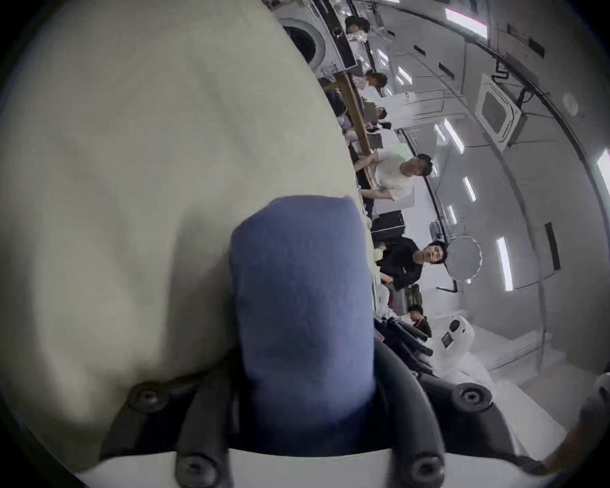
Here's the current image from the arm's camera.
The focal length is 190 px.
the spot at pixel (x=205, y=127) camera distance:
0.071 m
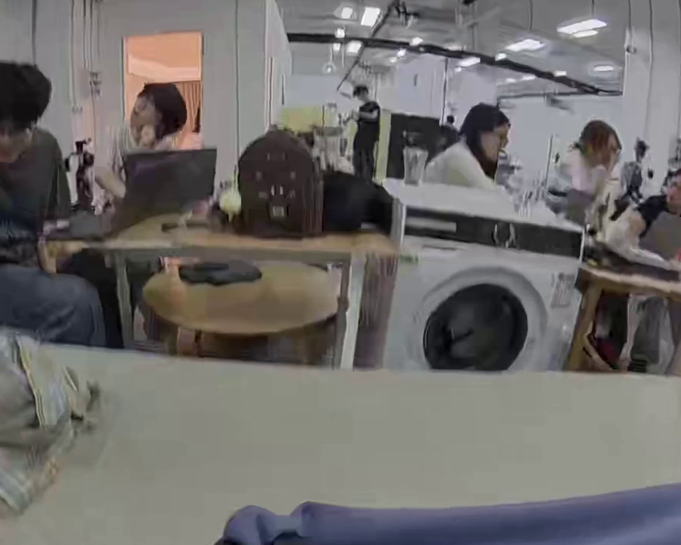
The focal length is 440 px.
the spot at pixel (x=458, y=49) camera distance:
7.066 m
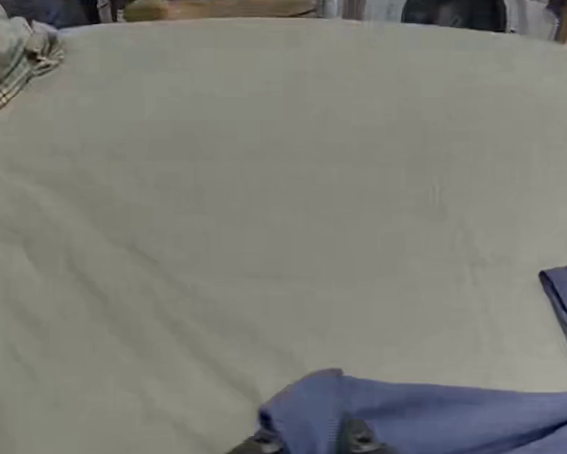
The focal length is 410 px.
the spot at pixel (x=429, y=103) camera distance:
0.457 m
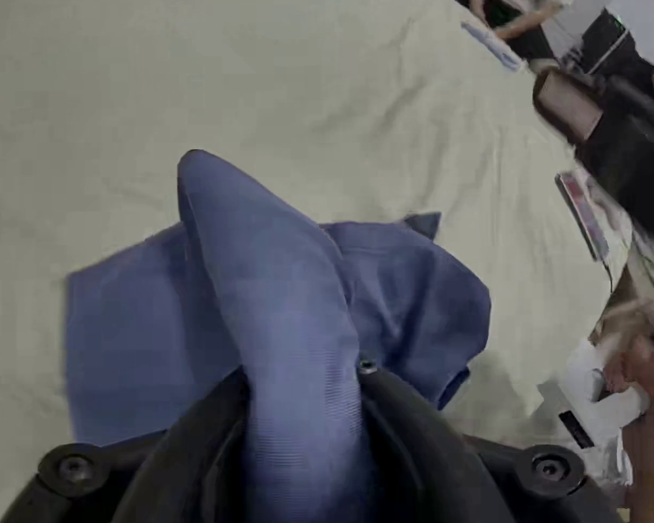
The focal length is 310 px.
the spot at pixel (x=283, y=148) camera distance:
0.247 m
